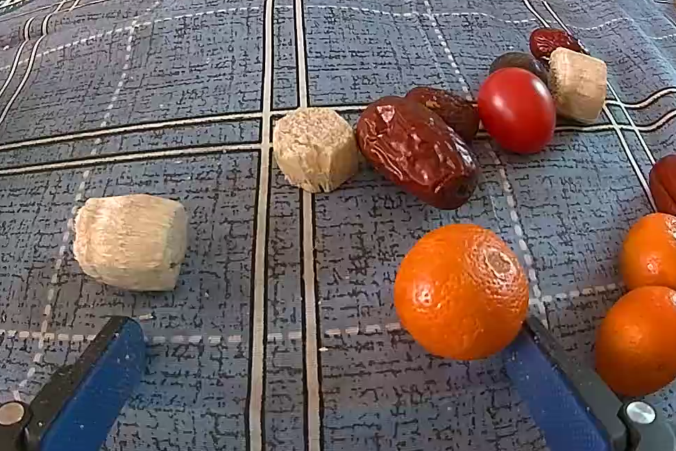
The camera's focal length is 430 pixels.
If you cropped inward from the left edge of this photo, which would be cut off first, the red tomato seen at (516,103) or the wrinkled brown date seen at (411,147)?
The wrinkled brown date.
If this photo were printed on clear film and viewed from the front, would the wrinkled brown date be on the right or left of the red tomato seen at (516,103)?
Left.
